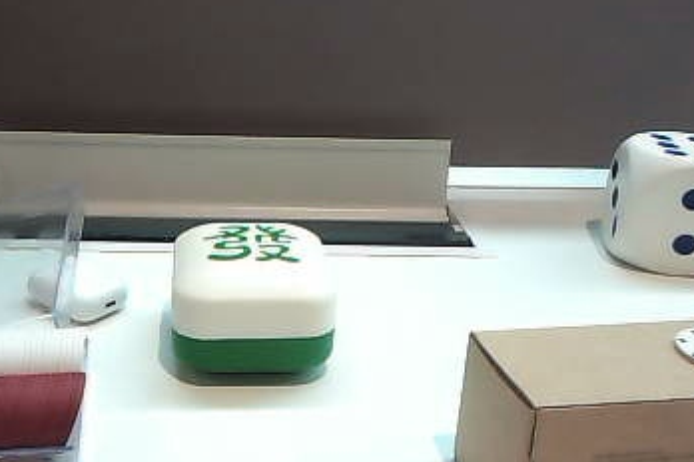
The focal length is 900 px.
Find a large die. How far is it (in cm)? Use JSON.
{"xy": [679, 186], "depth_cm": 60.1}
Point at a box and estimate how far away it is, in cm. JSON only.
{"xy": [595, 439], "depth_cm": 35.1}
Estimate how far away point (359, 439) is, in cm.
43.6
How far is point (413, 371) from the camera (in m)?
0.50
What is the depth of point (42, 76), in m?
0.72
